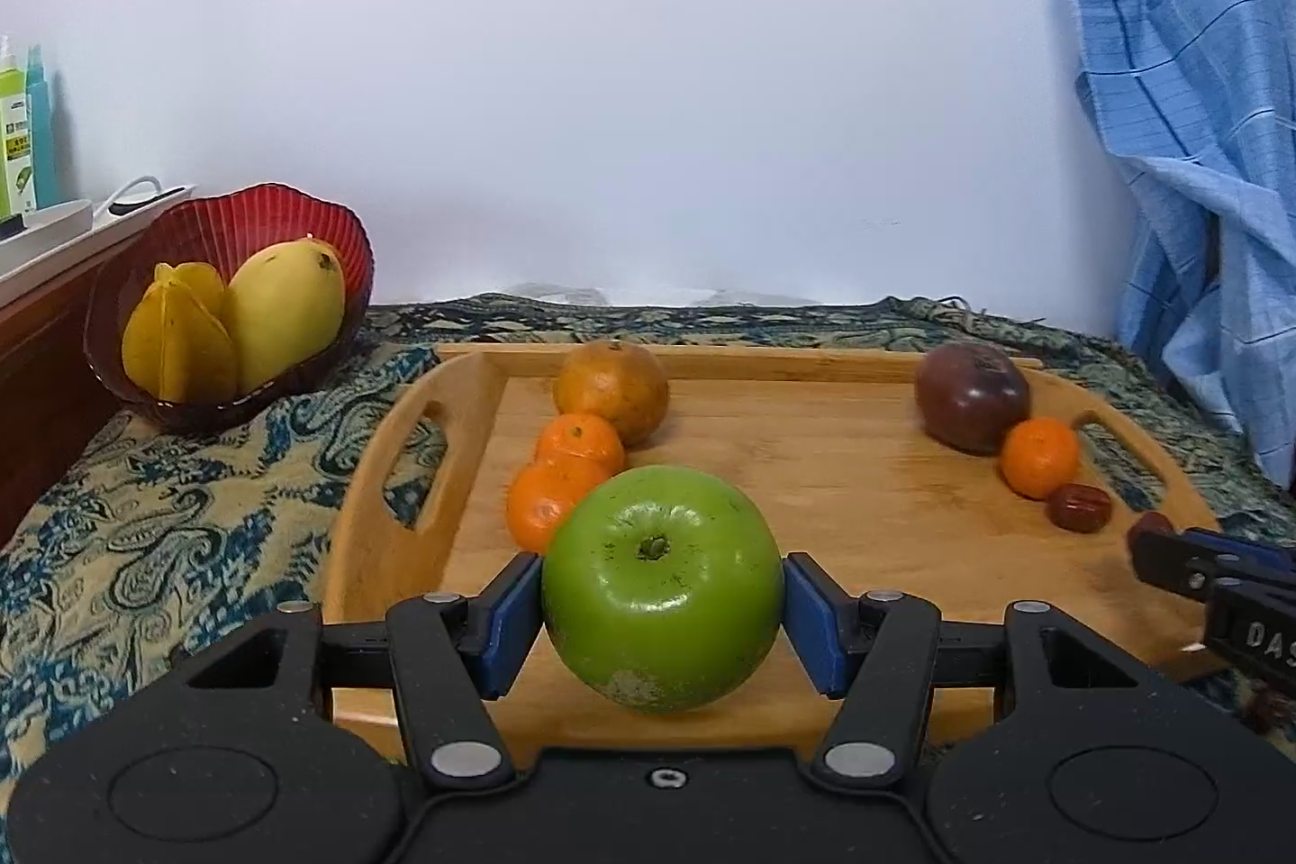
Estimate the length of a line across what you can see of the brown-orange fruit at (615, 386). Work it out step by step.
True size ≈ 5.2 cm
Opposite edges: (564, 361), (667, 413)
Size in the image = √((667 - 564)² + (413 - 361)²) = 115 px
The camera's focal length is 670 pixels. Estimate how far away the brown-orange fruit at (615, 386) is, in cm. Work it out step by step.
Distance from the camera = focal length × true size / size in the image = 670 × 5.2 / 115 = 30.3 cm
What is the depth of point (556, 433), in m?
0.270
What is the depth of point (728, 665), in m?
0.123
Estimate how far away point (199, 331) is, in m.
0.302
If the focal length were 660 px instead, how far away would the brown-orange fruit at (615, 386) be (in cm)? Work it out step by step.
Distance from the camera = focal length × true size / size in the image = 660 × 5.2 / 115 = 29.8 cm
